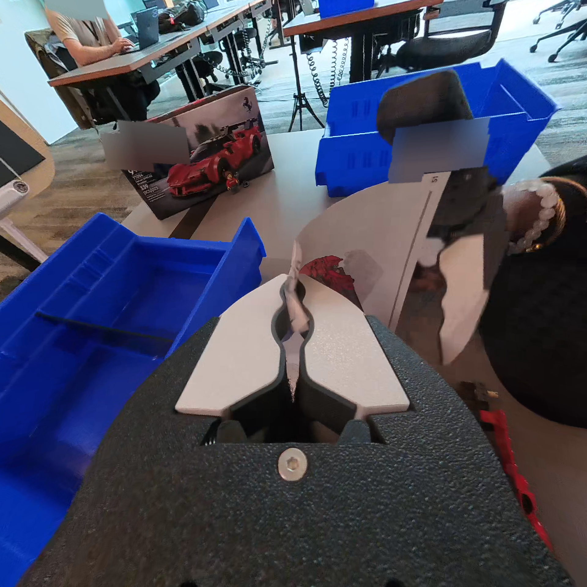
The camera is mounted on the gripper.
(1) which one closer to camera, the spot at pixel 35,448 or the spot at pixel 51,132?
Solution: the spot at pixel 35,448
(2) Find how much deeper the spot at pixel 106,37 is than the spot at pixel 549,384 in this image. Use cm. No need to be exact.
Solution: The spot at pixel 106,37 sits 188 cm further back.
(3) The spot at pixel 551,251 is how far from the spot at pixel 549,384 in cm? No need to be exact.
Solution: It comes to 15 cm.
(4) Report the point-to-point distance between the spot at pixel 51,132 and the spot at pixel 35,448. Use cm. No need to be exact.
Solution: Looks like 521 cm.
(5) Along the viewing direction, how far away is the spot at pixel 233,53 in cm? No need to be exact.
Solution: 310 cm or so.
